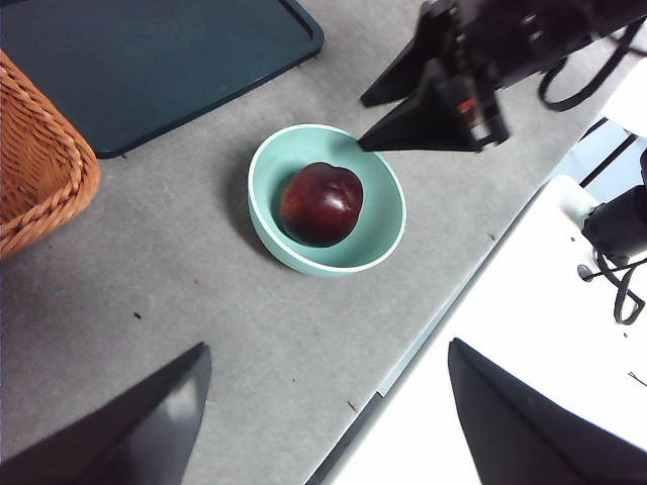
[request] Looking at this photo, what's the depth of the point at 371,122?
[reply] Maybe 45.0 cm.
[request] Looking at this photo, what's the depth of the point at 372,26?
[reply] Maybe 51.1 cm.
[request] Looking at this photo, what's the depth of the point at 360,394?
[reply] Maybe 33.4 cm.
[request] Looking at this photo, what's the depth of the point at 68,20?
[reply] Maybe 36.8 cm.
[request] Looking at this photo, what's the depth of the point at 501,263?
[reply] Maybe 43.5 cm.
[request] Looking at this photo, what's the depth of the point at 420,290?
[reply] Maybe 39.1 cm.
